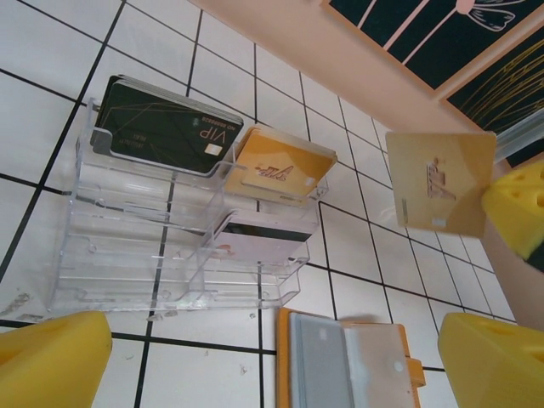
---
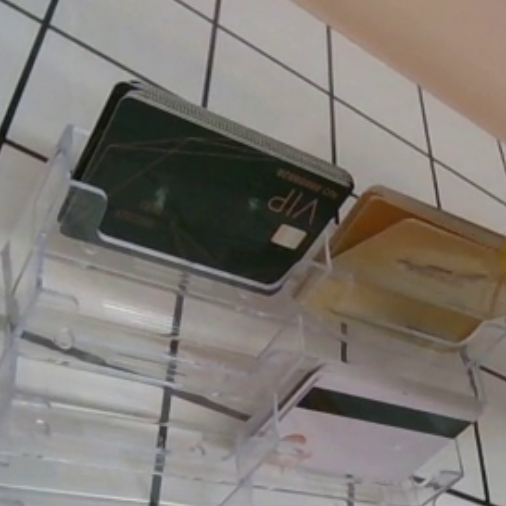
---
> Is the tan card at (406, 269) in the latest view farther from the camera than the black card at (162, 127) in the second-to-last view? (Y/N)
Y.
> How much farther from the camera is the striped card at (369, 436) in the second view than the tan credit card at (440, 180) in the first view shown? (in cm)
11.0 cm.
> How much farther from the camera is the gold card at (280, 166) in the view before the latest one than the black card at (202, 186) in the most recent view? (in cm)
3.8 cm.
